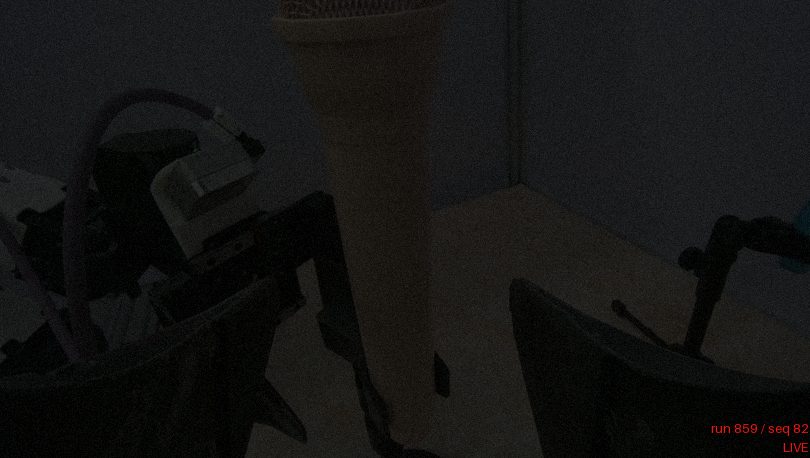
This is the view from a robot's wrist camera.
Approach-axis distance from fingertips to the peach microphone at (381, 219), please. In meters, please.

0.009 metres

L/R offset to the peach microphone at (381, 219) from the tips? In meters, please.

0.004 metres left

